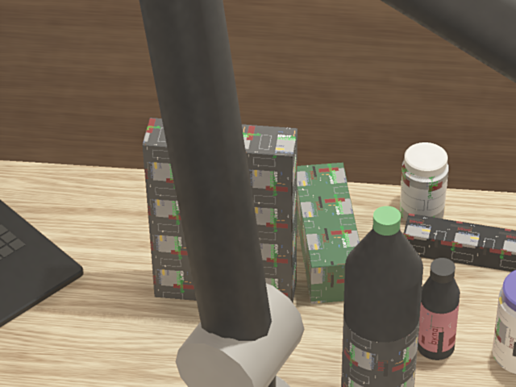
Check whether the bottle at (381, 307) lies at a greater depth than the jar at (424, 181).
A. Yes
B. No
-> B
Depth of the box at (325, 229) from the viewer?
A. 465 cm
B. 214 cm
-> B
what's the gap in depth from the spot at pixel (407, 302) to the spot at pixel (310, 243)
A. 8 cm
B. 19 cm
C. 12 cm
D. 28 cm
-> D
